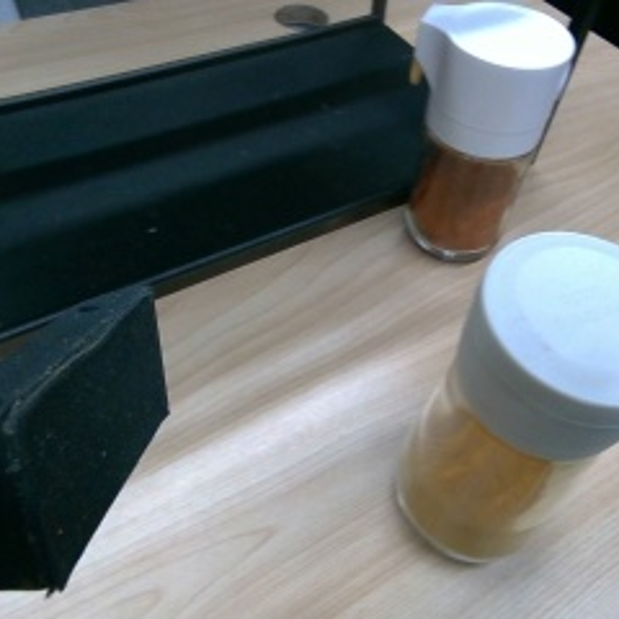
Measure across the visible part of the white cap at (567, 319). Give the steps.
True span ≈ 6.3 cm
Edges: (539, 454), (585, 234)
Apparent span = √((585 - 539)² + (454 - 234)²) = 225 px
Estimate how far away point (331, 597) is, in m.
0.223
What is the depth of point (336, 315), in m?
0.308
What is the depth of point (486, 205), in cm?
30.1
